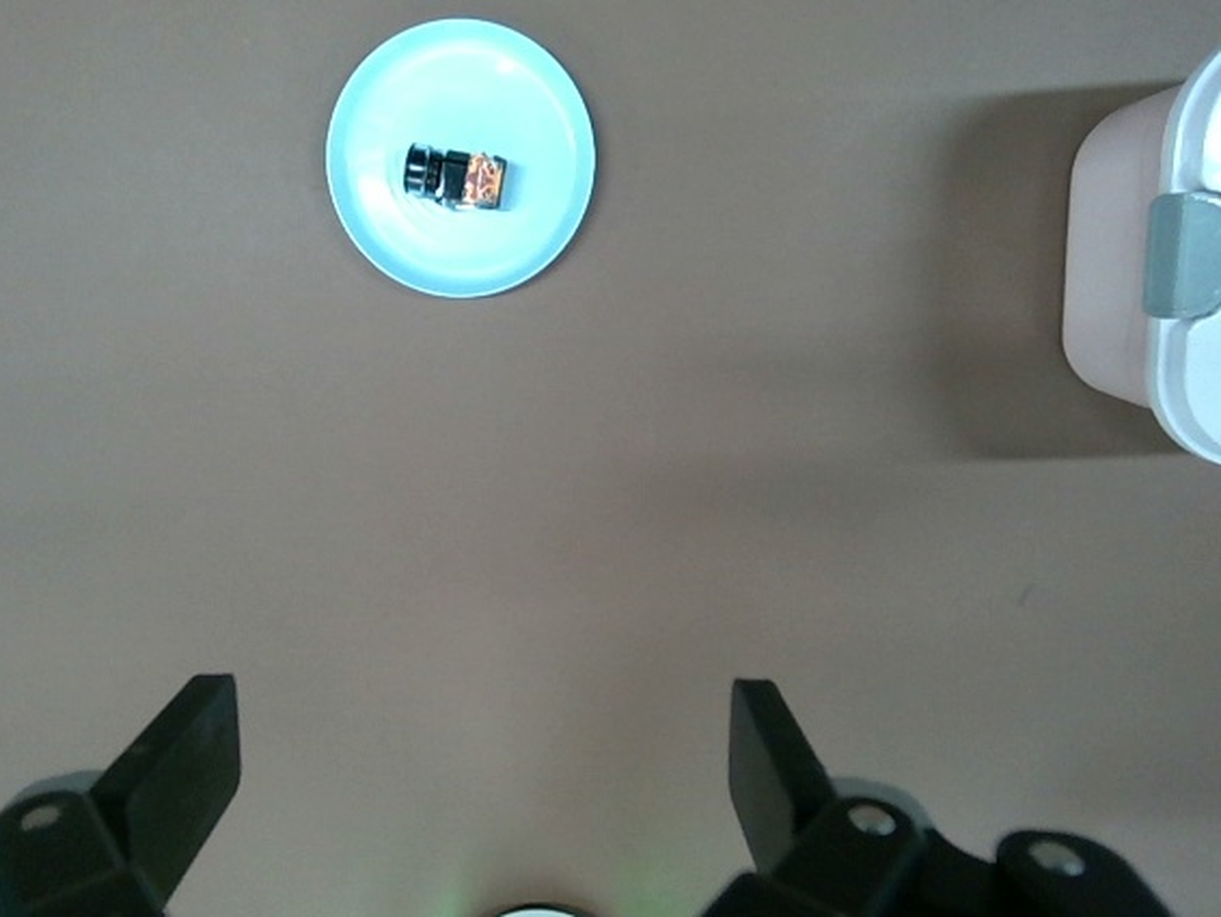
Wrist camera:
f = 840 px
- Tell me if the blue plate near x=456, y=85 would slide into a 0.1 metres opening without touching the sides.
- No
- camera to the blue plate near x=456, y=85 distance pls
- 57.3 centimetres
